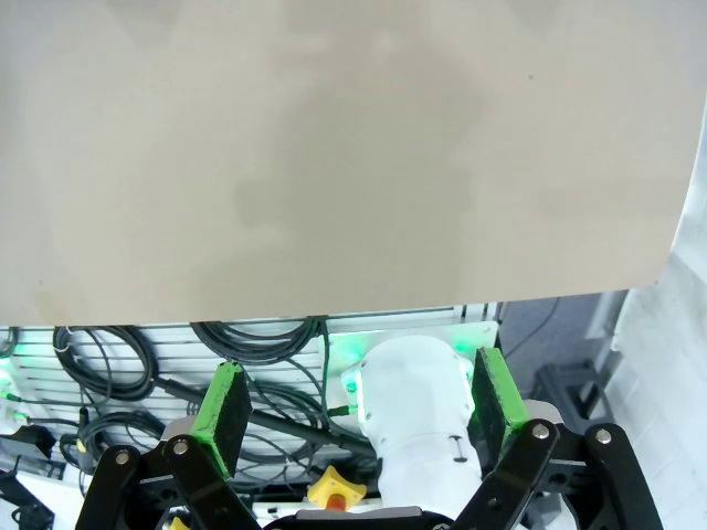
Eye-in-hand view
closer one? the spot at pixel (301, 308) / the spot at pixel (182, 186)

The spot at pixel (182, 186).

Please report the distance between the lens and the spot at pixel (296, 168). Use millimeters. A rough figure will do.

About 252 mm.

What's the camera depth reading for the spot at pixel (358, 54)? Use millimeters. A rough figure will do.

About 214 mm.

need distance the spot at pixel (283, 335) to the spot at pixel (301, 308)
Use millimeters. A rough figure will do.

About 215 mm.

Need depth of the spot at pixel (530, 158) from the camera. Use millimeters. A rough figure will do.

About 254 mm.

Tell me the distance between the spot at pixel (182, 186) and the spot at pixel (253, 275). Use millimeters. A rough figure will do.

About 86 mm.

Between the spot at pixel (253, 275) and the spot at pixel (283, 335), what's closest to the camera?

The spot at pixel (253, 275).

